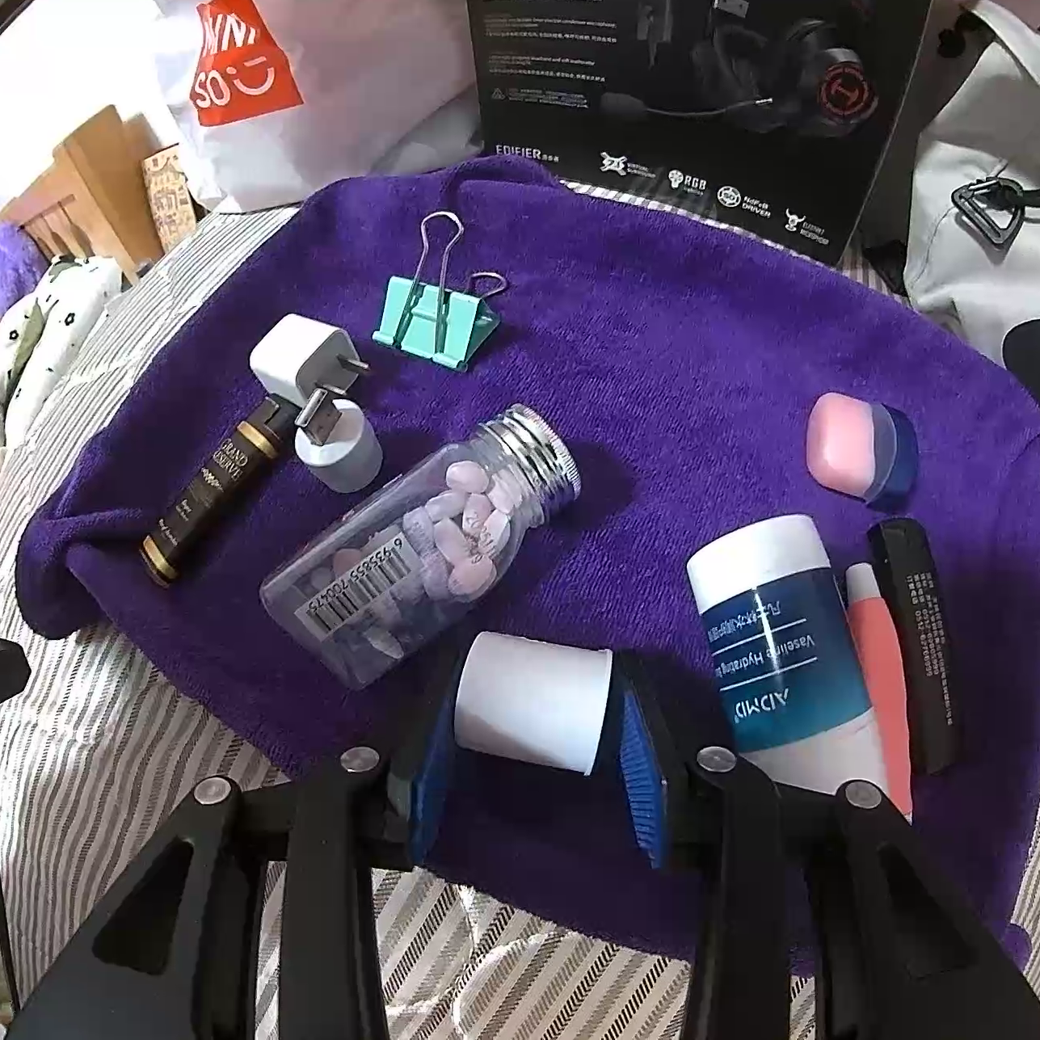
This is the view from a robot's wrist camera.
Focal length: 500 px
**Question:** If I flick the purple towel near column 681, row 348 sideways toward whichever left-or-right border of the image is farthest, does it go left or right?
**Answer:** left

**Question:** If a ripple spread out evenly in all directions from the camera, which object would it pass first, the binder clip near column 435, row 323 or the white cylinder near column 533, row 702?
**Answer:** the white cylinder

